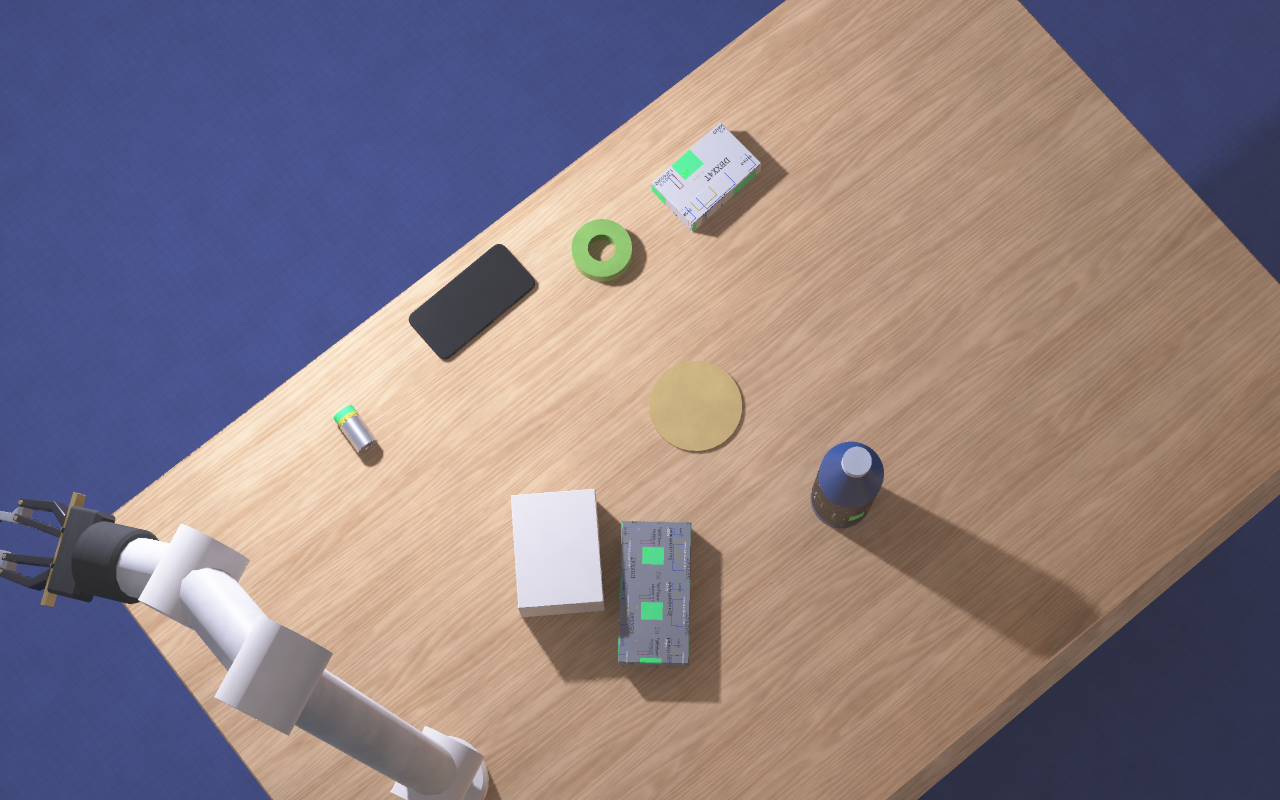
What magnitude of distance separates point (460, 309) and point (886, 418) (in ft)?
1.636

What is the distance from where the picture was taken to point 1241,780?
3163mm

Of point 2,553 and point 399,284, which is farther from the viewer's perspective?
point 399,284

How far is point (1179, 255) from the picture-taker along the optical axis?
98.87 inches

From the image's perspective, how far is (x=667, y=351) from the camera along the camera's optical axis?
2487 mm

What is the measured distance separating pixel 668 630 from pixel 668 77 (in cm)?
129.5

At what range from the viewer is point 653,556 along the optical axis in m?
2.395

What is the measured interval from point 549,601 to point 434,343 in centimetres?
33.8

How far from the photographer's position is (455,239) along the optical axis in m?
3.365

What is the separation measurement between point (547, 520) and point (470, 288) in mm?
301

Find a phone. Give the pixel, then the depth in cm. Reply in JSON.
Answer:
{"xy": [471, 301], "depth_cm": 249.3}

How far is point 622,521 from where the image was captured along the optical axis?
2.404 m

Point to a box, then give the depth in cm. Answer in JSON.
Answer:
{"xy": [557, 553], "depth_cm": 236.4}

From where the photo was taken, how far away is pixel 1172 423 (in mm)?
2464

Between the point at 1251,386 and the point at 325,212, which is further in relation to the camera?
the point at 325,212

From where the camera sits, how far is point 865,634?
240.8 centimetres

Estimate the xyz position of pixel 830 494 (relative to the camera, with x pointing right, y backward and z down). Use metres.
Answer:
(0.201, -2.303, 0.100)

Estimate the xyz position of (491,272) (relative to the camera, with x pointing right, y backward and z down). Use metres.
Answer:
(-0.170, -2.501, -0.146)
